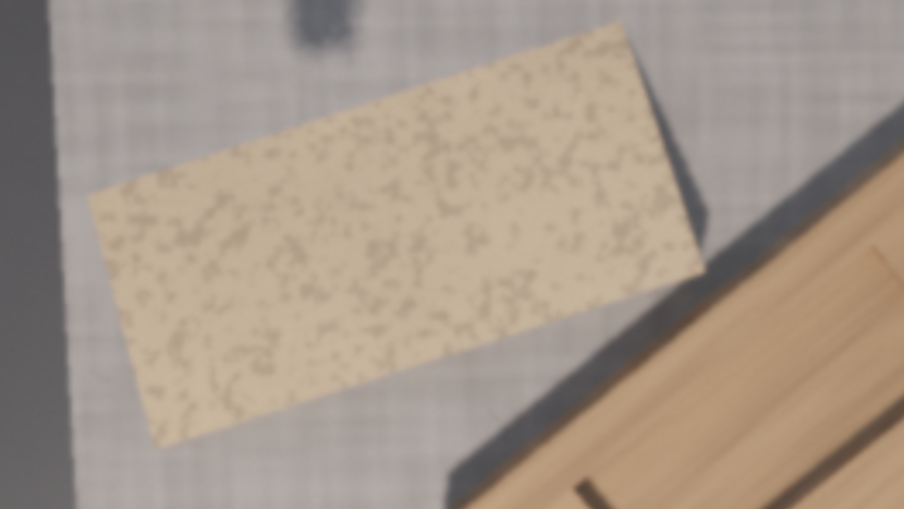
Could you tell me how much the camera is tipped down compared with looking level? 82°
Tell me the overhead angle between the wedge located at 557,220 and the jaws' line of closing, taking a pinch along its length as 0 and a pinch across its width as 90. 17°
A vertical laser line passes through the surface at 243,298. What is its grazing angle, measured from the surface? 76°
